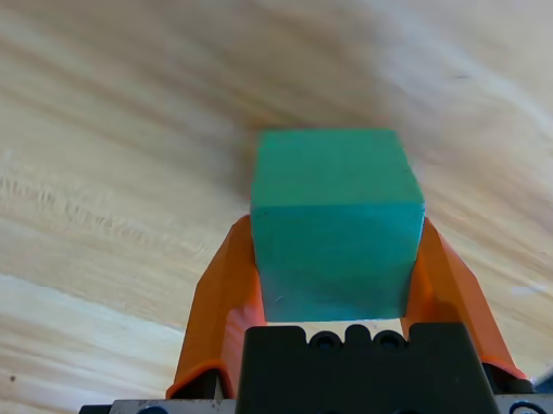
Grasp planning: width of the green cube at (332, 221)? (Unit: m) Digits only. 0.041
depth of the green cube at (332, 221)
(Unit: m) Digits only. 0.100
